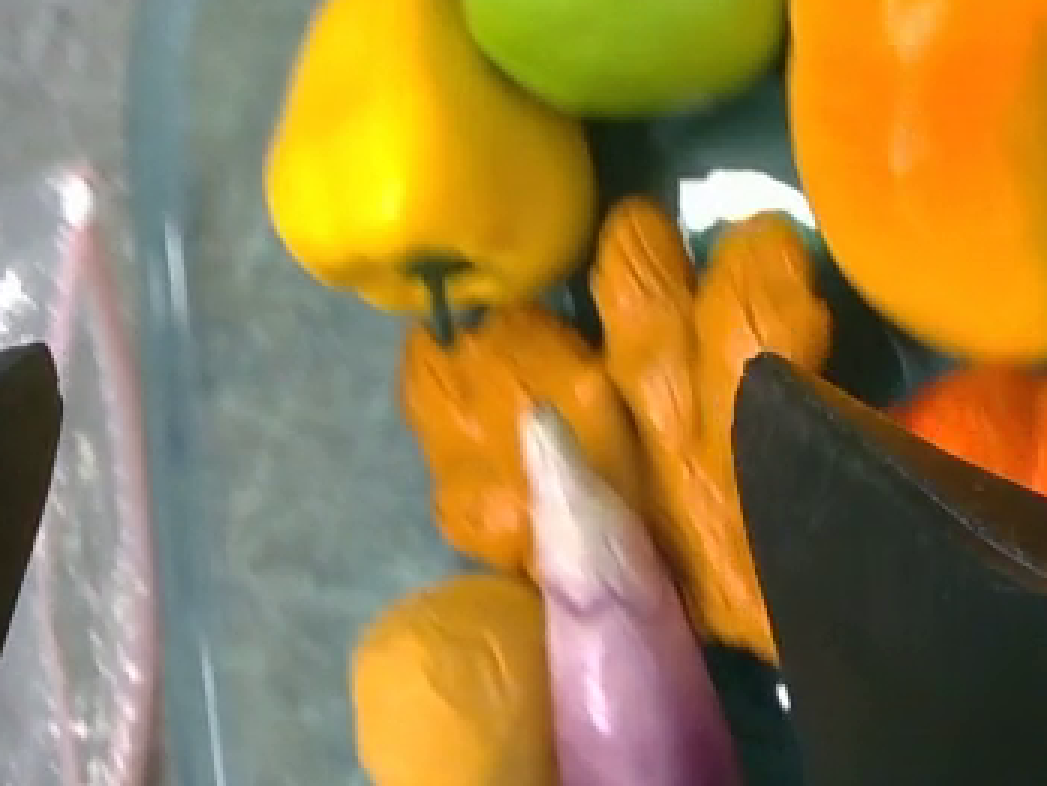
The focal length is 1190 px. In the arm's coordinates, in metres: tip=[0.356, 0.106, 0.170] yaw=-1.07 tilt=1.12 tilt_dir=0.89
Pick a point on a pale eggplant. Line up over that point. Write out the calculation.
Pale eggplant: at (642, 742)
Spot straight below the gripper: (834, 368)
Gap right in the picture ≈ -0.024 m
Gap up in the picture ≈ -0.076 m
Picture right, in the arm's axes = (cos(yaw), sin(yaw)) = (cos(-1.07), sin(-1.07)) = (0.480, -0.877)
Picture up, in the arm's axes = (-sin(yaw), cos(yaw)) = (0.877, 0.480)
Move = gap right × picture right + gap up × picture up = -0.024 × (0.480, -0.877) + (-0.076) × (0.877, 0.480) = (-0.078, -0.015) m
Goal = tip + move = (0.356, 0.106) + (-0.078, -0.015) = (0.278, 0.091) m
Length of the move = √((-0.078)² + (-0.015)²) = 0.079 m
Lined up before moving (within 0.02 m)? 0.079 ≥ 0.02, so no
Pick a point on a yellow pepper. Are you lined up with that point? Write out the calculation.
Yellow pepper: at (416, 176)
Spot straight below the gripper: (834, 368)
Gap right in the picture ≈ -0.065 m
Gap up in the picture ≈ 0.042 m
Picture right, in the arm's axes = (cos(yaw), sin(yaw)) = (cos(-1.07), sin(-1.07)) = (0.480, -0.877)
Picture up, in the arm's axes = (-sin(yaw), cos(yaw)) = (0.877, 0.480)
Move = gap right × picture right + gap up × picture up = -0.065 × (0.480, -0.877) + 0.042 × (0.877, 0.480) = (0.006, 0.077) m
Goal = tip + move = (0.356, 0.106) + (0.006, 0.077) = (0.362, 0.183) m
Length of the move = √(0.006² + 0.077²) = 0.077 m
Lined up (within 0.02 m)? 0.077 ≥ 0.02, so no
